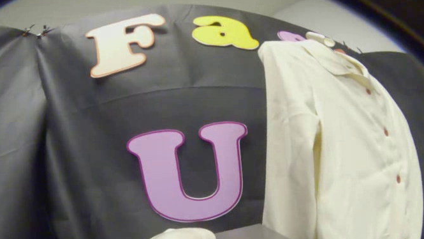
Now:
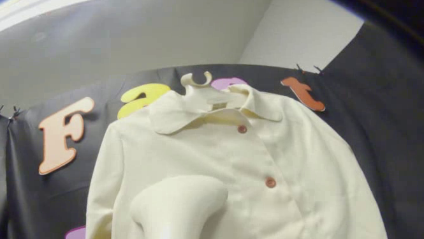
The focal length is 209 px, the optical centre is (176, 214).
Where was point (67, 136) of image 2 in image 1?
[132, 43]
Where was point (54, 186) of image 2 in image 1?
[113, 89]
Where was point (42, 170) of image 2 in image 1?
[96, 73]
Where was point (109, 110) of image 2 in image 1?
[179, 28]
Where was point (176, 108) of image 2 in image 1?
[332, 58]
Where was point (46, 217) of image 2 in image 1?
[103, 124]
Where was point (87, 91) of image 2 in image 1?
[145, 8]
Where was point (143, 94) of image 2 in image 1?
[217, 23]
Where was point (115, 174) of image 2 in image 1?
[309, 86]
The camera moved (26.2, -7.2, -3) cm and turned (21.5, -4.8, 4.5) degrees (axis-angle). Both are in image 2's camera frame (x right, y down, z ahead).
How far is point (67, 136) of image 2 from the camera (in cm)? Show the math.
Same point in image 1: (132, 43)
Lens distortion: too large to triangulate
Estimated depth ≈ 64.4 cm
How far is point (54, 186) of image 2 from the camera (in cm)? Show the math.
Same point in image 1: (113, 89)
Lens distortion: too large to triangulate
Estimated depth ≈ 60.6 cm
